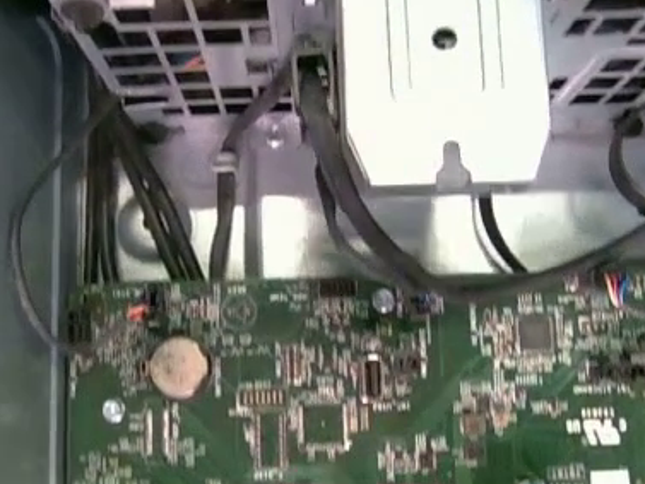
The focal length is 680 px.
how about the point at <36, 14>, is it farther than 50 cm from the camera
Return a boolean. False
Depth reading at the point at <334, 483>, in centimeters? 22.4 cm
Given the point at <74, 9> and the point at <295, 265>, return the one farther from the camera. The point at <295, 265>
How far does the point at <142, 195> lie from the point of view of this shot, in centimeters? 25.0 cm
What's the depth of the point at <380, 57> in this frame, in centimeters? 16.7 cm
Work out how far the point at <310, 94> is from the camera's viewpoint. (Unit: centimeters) 18.1 cm
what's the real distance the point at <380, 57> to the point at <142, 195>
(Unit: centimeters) 11.8 cm
